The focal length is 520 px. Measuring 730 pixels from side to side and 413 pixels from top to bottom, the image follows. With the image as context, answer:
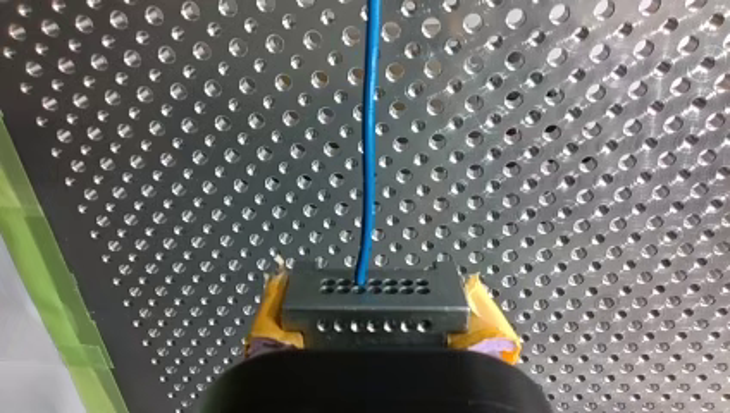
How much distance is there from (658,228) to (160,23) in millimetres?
297

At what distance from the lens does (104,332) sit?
0.40m

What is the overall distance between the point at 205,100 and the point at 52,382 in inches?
12.41

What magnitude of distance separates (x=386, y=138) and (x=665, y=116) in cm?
14.4

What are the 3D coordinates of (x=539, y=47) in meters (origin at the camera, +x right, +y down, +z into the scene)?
(0.085, -0.085, 0.256)

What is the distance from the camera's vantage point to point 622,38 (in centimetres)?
24.9

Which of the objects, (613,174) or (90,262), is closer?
(613,174)

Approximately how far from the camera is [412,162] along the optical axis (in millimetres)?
296

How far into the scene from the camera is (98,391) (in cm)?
44.1

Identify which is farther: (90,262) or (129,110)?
(90,262)

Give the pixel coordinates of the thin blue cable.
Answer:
[369,129]

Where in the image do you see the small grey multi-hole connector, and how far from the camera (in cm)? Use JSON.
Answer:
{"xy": [374, 305], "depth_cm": 11.1}

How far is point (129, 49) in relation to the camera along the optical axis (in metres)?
0.28

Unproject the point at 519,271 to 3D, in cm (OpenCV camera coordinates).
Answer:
(9.6, 3.2, 32.9)

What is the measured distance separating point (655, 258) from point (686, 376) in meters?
0.11

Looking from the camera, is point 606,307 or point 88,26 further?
point 606,307

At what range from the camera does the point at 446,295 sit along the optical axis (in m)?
0.12

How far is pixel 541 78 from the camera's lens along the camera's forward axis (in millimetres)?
264

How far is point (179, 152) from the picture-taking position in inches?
12.13
